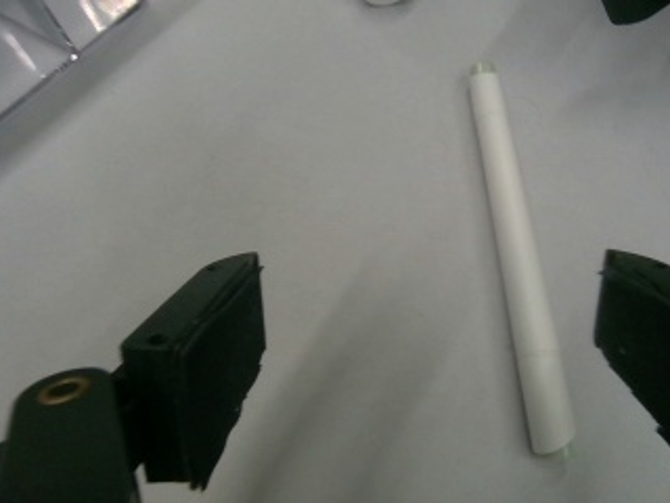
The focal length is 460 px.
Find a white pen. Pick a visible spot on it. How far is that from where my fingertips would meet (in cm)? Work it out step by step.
Where the fingertips would meet: at (422, 281), depth ≈ 11.4 cm
White pen: at (547, 413), depth ≈ 13.0 cm
Ahead = object depth − fingertip depth = 13.0 − 11.4 = 1.6 cm
Right of the fingertips ≈ 3.7 cm
Down from the fingertips ≈ 3.9 cm
Total distance = √(ahead² + right² + down²) = √(1.6² + 3.7² + 3.9²) = 5.6 cm
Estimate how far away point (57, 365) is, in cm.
13.3
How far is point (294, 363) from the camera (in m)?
0.139
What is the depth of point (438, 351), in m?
0.143
